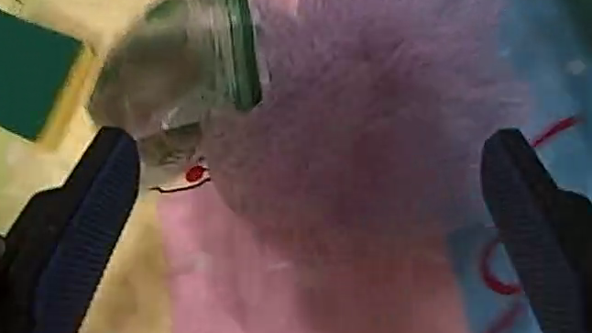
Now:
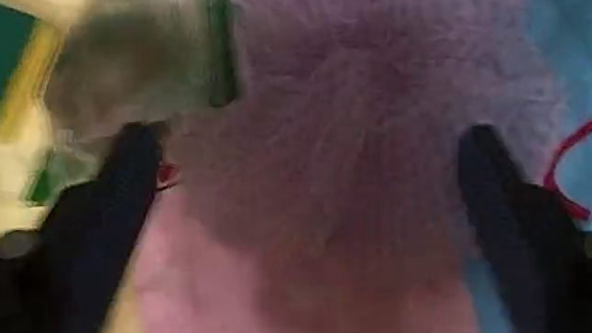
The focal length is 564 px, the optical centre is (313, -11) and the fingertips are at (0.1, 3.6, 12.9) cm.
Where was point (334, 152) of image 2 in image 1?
[336, 147]
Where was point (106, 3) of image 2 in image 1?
[145, 26]
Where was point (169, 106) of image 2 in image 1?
[201, 111]
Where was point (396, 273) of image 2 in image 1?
[389, 251]
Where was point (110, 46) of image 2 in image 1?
[148, 63]
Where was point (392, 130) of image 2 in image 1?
[384, 128]
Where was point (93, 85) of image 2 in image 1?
[133, 97]
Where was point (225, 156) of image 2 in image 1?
[245, 153]
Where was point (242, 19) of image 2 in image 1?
[263, 39]
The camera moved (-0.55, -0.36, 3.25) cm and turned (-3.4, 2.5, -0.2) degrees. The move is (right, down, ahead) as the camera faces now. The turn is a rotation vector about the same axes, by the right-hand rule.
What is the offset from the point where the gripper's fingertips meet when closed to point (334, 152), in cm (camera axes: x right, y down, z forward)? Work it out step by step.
Same point in image 1: (336, 147)
Lens distortion: small
With the camera's turn undone = (336, 147) rotated by (3.4, -2.5, 0.2) degrees = (311, 111)
Shift in y = 111 − 152 = -41 px
Pixels from centre = 111 − (-11) = 122 px
Depth = (focal length × move down − pixels from centre × move ahead) / shift = (564 × (-0.36) − 122 × 3.25) / (-41) = (-203.04 − 396.5) / (-41) = -599.54 / (-41) = 14.6 cm
Right of the camera = (x − centre x) × depth / focal length = (334 − 313) × 14.6 / 564 = 0.5 cm
Down from the camera = (y − centre y) × depth / focal length = (152 − (-11)) × 14.6 / 564 = 4.2 cm
From the fingertips = (right, down, depth) − fingertips = (0.5, 4.2, 14.6) − (0.1, 3.6, 12.9) = (0.4, 0.6, 1.7) cm
Between the fingers? maybe
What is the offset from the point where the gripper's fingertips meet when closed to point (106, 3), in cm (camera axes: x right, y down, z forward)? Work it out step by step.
Same point in image 1: (145, 26)
Lens distortion: too large to triangulate
Depth by eye ≈ 17.9 cm
Right of the camera ≈ -6.9 cm
Down from the camera ≈ 0.4 cm
From the fingertips = (right, down, depth) − fingertips = (-6.9, 0.4, 17.9) − (0.1, 3.6, 12.9) = (-7.0, -3.2, 5.0) cm
Between the fingers? no
